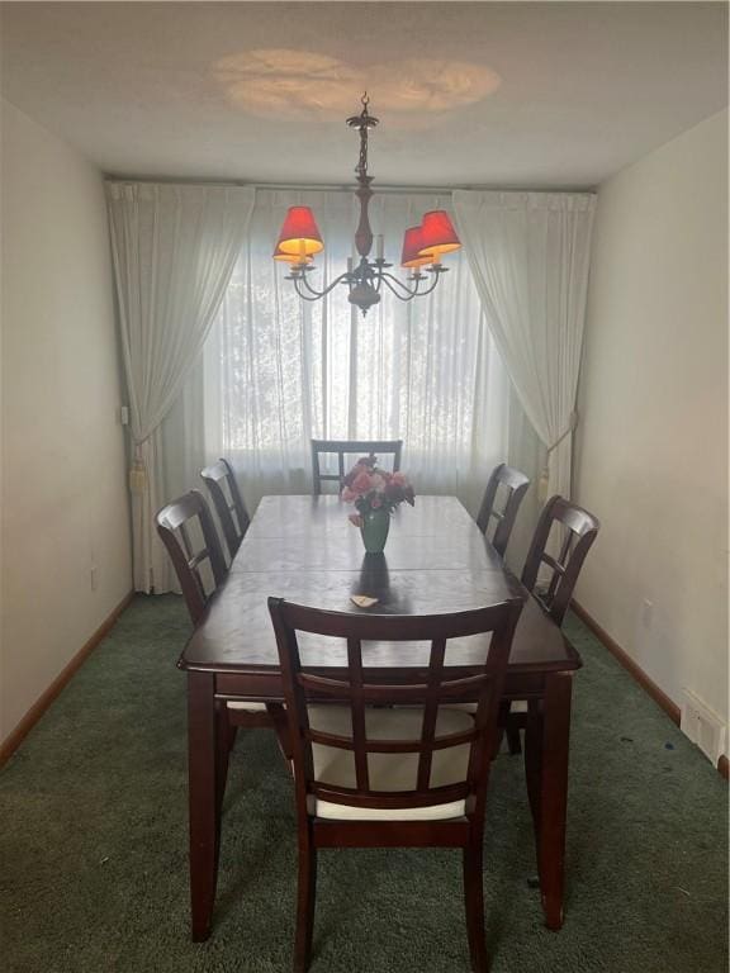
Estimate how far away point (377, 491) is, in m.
2.34
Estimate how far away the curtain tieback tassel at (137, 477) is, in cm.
383.6
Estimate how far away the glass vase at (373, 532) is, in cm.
238.3
